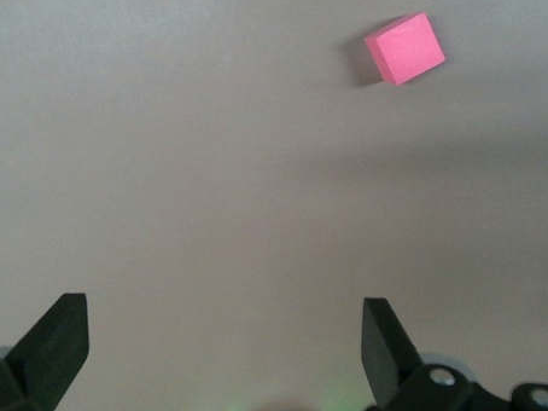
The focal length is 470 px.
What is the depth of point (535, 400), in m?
0.094
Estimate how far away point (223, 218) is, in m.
0.626
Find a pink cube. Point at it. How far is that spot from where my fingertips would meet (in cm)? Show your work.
Where the fingertips would meet: pixel (225, 323), depth ~ 16.4 cm
Pink cube: pixel (404, 50), depth ~ 51.3 cm
Forward = object depth - fingertip depth = 51.3 - 16.4 = 34.9 cm
Right of the fingertips ~ 17.5 cm
Down from the fingertips ~ -16.8 cm
Straight-line distance = sqrt(forward**2 + right**2 + down**2) = sqrt(34.9**2 + 17.5**2 + (-16.8)**2) = 42.5 cm
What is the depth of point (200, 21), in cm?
56.9
